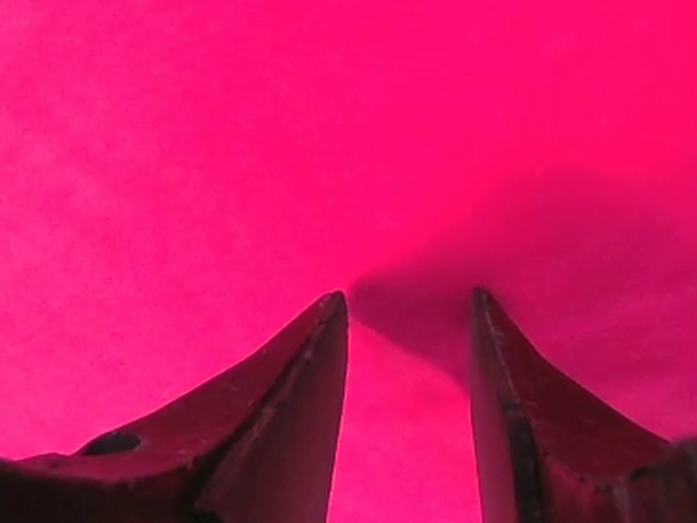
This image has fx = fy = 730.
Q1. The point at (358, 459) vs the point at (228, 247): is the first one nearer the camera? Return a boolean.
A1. false

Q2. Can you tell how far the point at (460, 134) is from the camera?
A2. 12.2 centimetres

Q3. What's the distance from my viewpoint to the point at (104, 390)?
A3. 19.9 centimetres

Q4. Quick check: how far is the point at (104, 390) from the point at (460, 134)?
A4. 12.5 centimetres

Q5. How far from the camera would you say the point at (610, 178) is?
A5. 11.7 centimetres

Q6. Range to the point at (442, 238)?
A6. 13.7 centimetres

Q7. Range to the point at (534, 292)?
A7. 13.7 centimetres

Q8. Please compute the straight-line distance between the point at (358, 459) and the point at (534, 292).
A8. 7.1 centimetres

